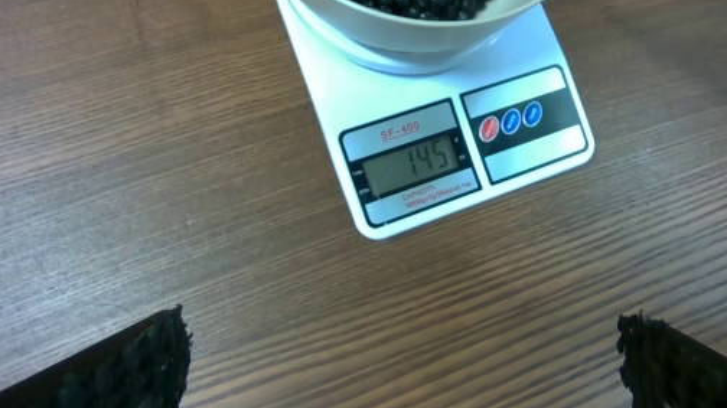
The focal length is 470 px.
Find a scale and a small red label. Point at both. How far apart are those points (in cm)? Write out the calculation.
Scale: at (455, 127), depth: about 26.7 cm
Small red label: at (491, 123), depth: about 27.1 cm
Offset in the image plane: about 2.1 cm
Depth offset = 27.1 - 26.7 = 0.4 cm
Straight-line distance = sqrt(offset in the image plane^2 + depth offset^2) = sqrt(2.1^2 + 0.4^2) = 2.1 cm
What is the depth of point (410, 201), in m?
0.258
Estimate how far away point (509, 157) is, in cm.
27.2
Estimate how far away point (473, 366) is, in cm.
26.4
